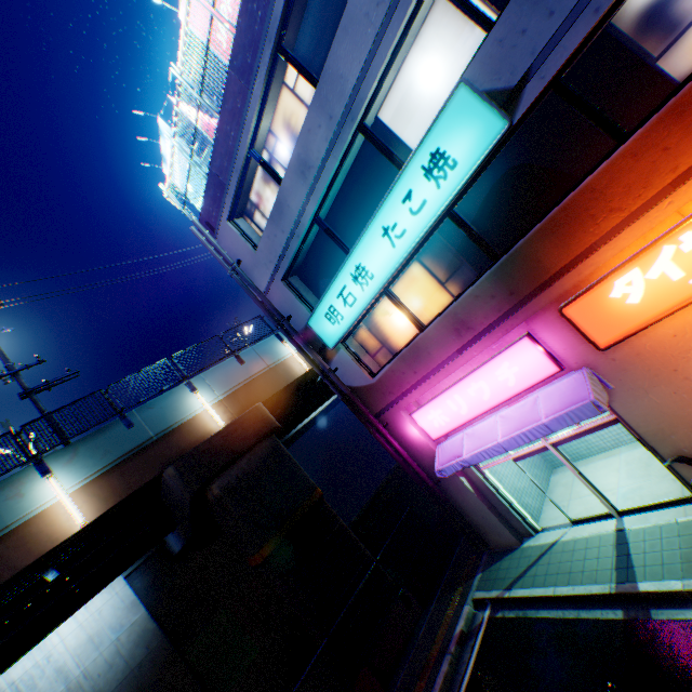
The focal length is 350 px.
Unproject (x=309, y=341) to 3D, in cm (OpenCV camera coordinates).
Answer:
(-130, -18, 1245)

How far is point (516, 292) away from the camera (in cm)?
758

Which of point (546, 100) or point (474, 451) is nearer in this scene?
point (546, 100)

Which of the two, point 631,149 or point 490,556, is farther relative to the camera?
point 490,556

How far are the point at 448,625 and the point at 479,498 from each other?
12.0ft

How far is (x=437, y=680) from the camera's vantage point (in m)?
8.81

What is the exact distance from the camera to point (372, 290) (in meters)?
9.74

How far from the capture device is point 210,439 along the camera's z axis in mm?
12719

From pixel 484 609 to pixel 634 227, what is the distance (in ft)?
33.9

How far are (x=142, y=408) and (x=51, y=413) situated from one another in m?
2.61

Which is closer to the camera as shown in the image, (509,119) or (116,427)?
(509,119)

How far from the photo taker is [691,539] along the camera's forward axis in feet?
23.0

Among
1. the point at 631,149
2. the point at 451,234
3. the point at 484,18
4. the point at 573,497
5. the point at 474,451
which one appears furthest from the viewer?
the point at 573,497

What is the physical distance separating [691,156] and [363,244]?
6.25 metres

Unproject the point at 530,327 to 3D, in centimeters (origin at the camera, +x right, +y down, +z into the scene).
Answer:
(425, -44, 798)

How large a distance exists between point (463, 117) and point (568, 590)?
10.7 m

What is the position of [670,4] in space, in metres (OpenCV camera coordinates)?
(4.86, -5.11, 5.18)

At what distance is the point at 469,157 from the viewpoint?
6.95 metres

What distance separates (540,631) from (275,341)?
14267 millimetres

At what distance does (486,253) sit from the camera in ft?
25.4

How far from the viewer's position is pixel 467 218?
8.17 metres

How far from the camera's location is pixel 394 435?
39.0 feet

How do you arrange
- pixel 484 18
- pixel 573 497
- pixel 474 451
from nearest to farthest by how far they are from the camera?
pixel 484 18 → pixel 474 451 → pixel 573 497
